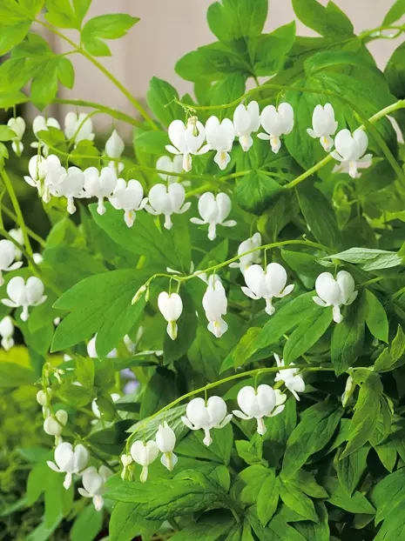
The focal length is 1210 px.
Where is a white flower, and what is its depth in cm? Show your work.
Location: (215, 306)
Endpoints: (213, 275), (218, 337)
Size in the image = √((218 - 213)² + (337 - 275)²) = 62 px
True size ≈ 3.1 cm
Depth = focal length × true size / size in the image = 1210 × 3.1 / 62 = 60.5 cm
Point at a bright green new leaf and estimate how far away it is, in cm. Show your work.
Location: (105, 31)
Endpoints: (84, 46), (135, 16)
Size in the image = √((135 - 84)² + (46 - 16)²) = 59 px
True size ≈ 3.4 cm
Depth = focal length × true size / size in the image = 1210 × 3.4 / 59 = 69.7 cm
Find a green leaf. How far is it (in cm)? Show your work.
Location: (148, 237)
Endpoints: (91, 214), (190, 254)
Size in the image = √((190 - 91)² + (254 - 214)²) = 107 px
True size ≈ 5.9 cm
Depth = focal length × true size / size in the image = 1210 × 5.9 / 107 = 66.7 cm
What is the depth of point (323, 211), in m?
0.647
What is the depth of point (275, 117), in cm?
59.9
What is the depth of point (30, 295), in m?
0.693
